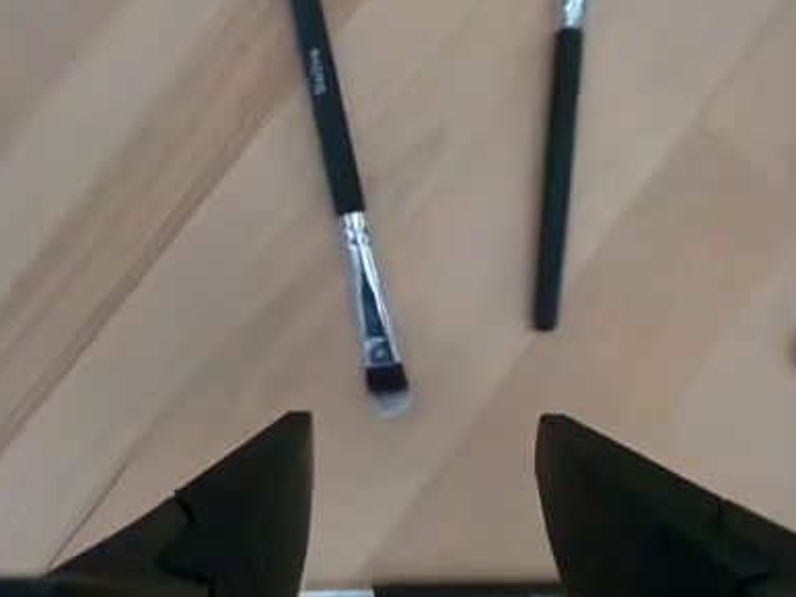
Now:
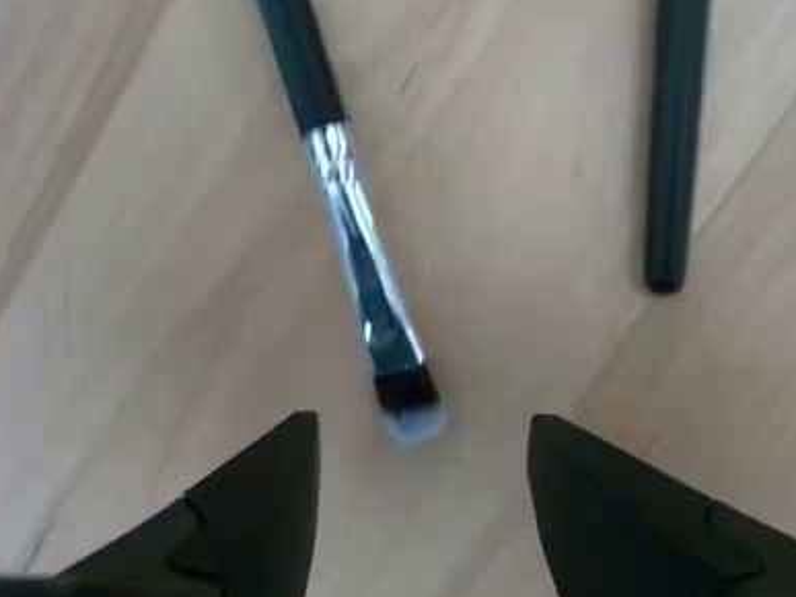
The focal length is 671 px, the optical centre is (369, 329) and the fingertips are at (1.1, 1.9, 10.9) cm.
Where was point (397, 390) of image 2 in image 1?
[379, 380]
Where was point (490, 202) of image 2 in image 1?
[444, 267]
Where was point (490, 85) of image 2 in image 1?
[447, 201]
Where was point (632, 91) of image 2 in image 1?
[528, 211]
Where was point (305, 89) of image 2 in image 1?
[344, 185]
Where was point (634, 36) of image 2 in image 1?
[531, 180]
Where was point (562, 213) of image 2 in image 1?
[482, 280]
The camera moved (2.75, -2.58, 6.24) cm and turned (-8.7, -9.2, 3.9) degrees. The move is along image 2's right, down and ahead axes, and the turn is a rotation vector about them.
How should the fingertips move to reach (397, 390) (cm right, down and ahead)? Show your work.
Match in image 1: (379, 380)
Lens distortion: small
With the camera's turn undone = (379, 380) rotated by (8.7, 9.2, -3.9) degrees = (488, 273)
Shift in y = 273 - 390 = -117 px
Pixels from centre = 273 - 329 = -56 px
Depth = (focal length · move down - pixels from centre · move ahead) / shift = (671 · (-2.58) - (-56) · 6.24) / (-117) = (-1731.18 - (-349.44)) / (-117) = -1381.74 / (-117) = 11.8 cm
Right of the camera = (x - centre x) · depth / focal length = (397 - 369) · 11.8 / 671 = 0.5 cm
Down from the camera = (y - centre y) · depth / focal length = (390 - 329) · 11.8 / 671 = 1.1 cm
From the fingertips = (right, down, depth) - fingertips = (0.5, 1.1, 11.8) - (1.1, 1.9, 10.9) = (-0.6, -0.8, 0.9) cm
Would closing now pinch that exact spot? maybe
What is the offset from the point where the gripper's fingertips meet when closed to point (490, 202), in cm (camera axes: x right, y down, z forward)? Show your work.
Match in image 1: (444, 267)
Lens distortion: small
With the camera's turn undone = (444, 267) rotated by (8.7, 9.2, -3.9) degrees = (551, 149)
Shift in x = 551 - 490 = 61 px
Pixels from centre = 551 - 369 = 182 px
Depth = (focal length · move right - pixels from centre · move ahead) / shift = (671 · 2.75 - 182 · 6.24) / 61 = (1845.25 - 1135.68) / 61 = 709.57 / 61 = 11.6 cm
Right of the camera = (x - centre x) · depth / focal length = (490 - 369) · 11.6 / 671 = 2.1 cm
Down from the camera = (y - centre y) · depth / focal length = (202 - 329) · 11.6 / 671 = -2.2 cm
From the fingertips = (right, down, depth) - fingertips = (2.1, -2.2, 11.6) - (1.1, 1.9, 10.9) = (1.0, -4.1, 0.7) cm
Would closing now pinch that exact spot? no
